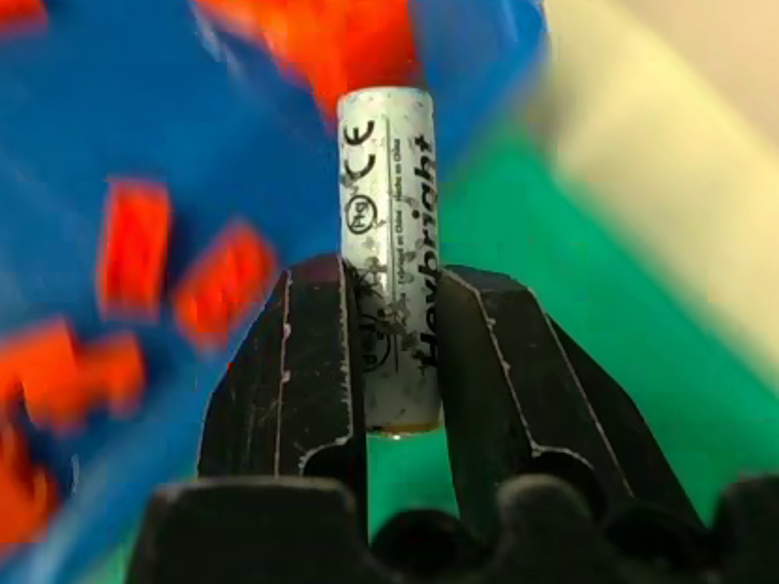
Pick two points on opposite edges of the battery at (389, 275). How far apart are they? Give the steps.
Real size ≈ 4.9 cm
Edges: (385, 86), (394, 432)
Apparent size = √((394 - 385)² + (432 - 86)²) = 346 px
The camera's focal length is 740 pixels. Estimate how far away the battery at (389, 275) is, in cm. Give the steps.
Depth = focal length · real size / apparent size = 740 · 4.9 / 346 = 10.5 cm
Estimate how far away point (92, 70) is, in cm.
21.0
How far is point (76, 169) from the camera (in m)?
0.203
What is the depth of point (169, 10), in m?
0.217
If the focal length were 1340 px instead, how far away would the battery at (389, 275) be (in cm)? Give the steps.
Depth = focal length · real size / apparent size = 1340 · 4.9 / 346 = 19.0 cm
